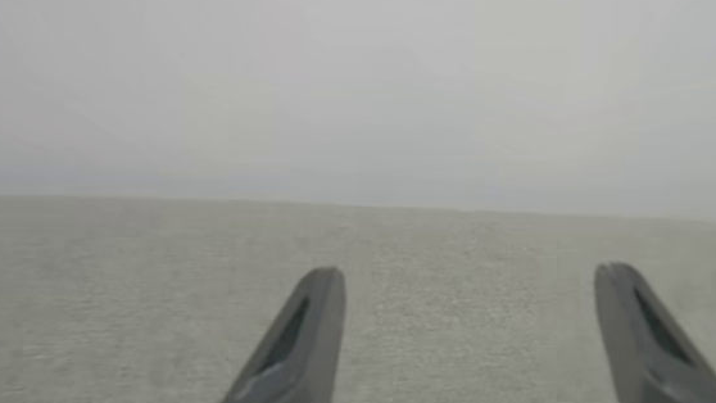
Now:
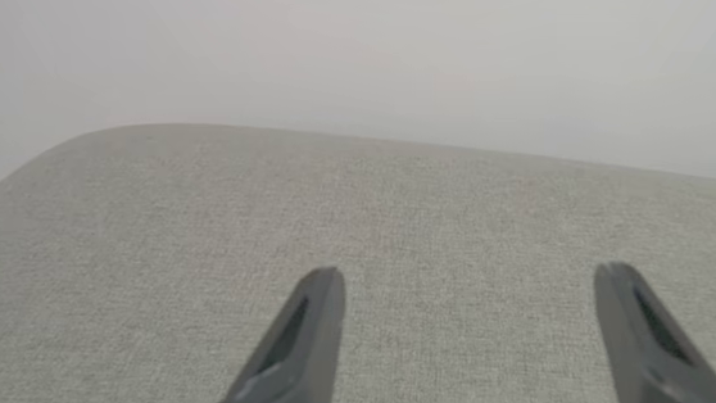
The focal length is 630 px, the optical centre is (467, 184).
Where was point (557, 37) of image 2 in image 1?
[311, 46]
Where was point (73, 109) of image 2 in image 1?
out of view
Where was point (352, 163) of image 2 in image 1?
out of view
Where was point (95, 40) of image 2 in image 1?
out of view
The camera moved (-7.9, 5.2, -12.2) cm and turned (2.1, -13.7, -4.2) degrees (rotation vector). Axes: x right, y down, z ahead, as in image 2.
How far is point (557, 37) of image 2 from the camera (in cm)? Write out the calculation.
Match in image 1: (311, 46)
Lens distortion: small
With the camera's turn undone = (311, 46) rotated by (-2.1, 13.7, 4.2) degrees = (474, 68)
Shift in x = 474 - 557 = -83 px
Pixels from centre = 474 - 467 = 7 px
Depth = (focal length * move right - pixels from centre * move ahead) / shift = (630 * (-7.9) - 7 * (-12.2)) / (-83) = (-4977 - (-85.4)) / (-83) = -4891.6 / (-83) = 58.9 cm
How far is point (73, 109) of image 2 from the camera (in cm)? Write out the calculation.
Match in image 1: out of view, so can't triangulate
Depth by eye: about 58.6 cm
